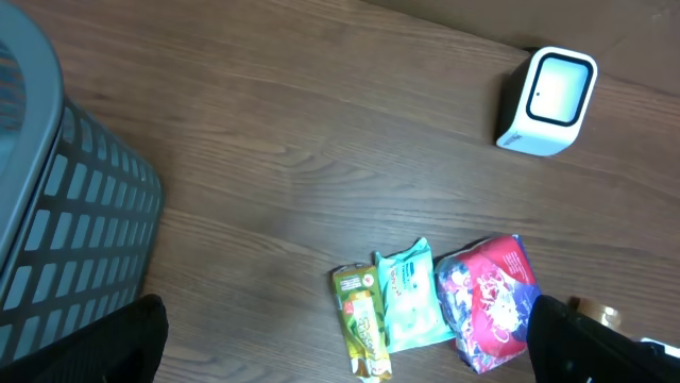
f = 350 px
What is the remaining forward travel for the fingers to reach the grey slotted plastic basket at 81,201? Answer in mm. Just the number.
153
The grey slotted plastic basket at 81,201 — left of the gripper or not? Write 1 for yes and 0 for no.
1
How far should the hand move laterally to line up with the green packet at 355,277? Answer in mm. Just the number. Positive means right.
+17
What's the range from the camera to the green packet at 355,277? Answer in mm. Just the number.
422
